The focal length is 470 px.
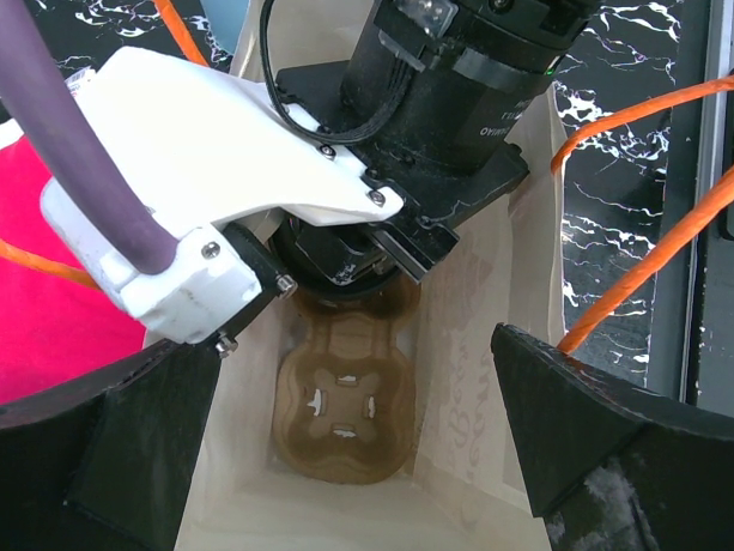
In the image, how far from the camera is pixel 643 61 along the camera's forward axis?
49.2cm

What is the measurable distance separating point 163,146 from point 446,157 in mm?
82

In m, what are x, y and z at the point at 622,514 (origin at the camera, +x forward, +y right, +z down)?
(0.078, 0.043, 0.040)

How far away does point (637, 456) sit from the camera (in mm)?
74

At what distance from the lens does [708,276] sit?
0.430m

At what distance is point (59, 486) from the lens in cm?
6.9

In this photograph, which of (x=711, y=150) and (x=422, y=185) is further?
(x=711, y=150)

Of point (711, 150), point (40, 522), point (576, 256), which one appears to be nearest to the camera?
point (40, 522)

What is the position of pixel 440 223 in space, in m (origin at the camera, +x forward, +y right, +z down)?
(0.134, 0.021, -0.015)

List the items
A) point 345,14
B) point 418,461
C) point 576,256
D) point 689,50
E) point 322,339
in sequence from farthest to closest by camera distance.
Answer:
point 689,50, point 576,256, point 322,339, point 418,461, point 345,14

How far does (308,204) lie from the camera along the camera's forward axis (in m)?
0.115

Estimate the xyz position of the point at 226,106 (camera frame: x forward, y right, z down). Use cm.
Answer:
(11.1, -3.4, -4.1)

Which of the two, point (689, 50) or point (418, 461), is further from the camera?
point (689, 50)

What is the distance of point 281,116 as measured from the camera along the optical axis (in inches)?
4.96

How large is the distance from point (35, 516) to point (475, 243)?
208 mm

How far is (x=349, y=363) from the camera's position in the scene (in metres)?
0.374

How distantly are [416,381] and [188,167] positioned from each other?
299 mm

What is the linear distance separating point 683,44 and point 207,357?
0.601 metres

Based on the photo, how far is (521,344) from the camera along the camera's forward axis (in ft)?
0.416

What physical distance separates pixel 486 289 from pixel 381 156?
0.107m

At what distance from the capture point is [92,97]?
98 mm

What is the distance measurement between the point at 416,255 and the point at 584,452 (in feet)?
0.212
